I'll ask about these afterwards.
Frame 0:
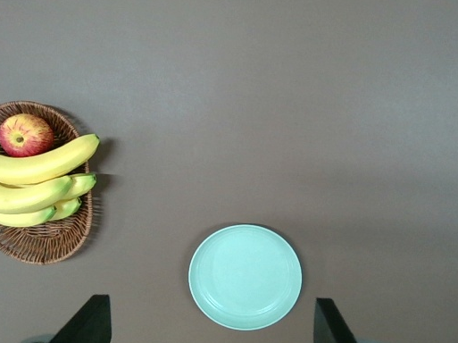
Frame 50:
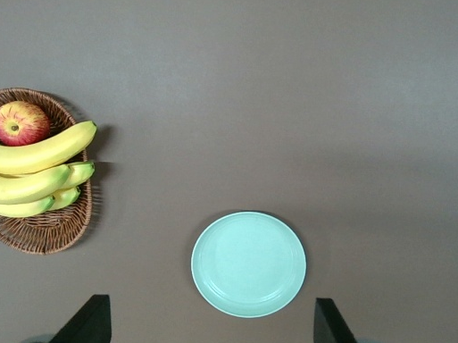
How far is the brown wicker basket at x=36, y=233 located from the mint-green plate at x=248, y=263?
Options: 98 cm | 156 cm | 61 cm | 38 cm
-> 38 cm
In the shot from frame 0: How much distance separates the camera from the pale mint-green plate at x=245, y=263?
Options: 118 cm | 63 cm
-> 63 cm
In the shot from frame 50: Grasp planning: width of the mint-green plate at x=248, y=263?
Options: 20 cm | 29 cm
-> 20 cm
